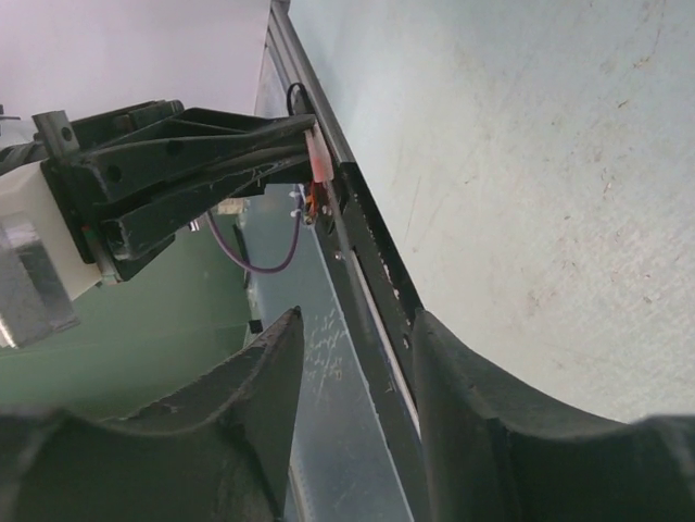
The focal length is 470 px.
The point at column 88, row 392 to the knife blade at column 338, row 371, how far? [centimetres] about 137.4 cm
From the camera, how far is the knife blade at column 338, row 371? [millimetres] about 581 mm
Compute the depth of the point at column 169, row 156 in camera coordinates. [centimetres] about 22.7 cm
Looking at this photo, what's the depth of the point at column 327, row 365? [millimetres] about 612 mm
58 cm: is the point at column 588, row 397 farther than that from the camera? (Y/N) N
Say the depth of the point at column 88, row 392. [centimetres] about 160.3 cm
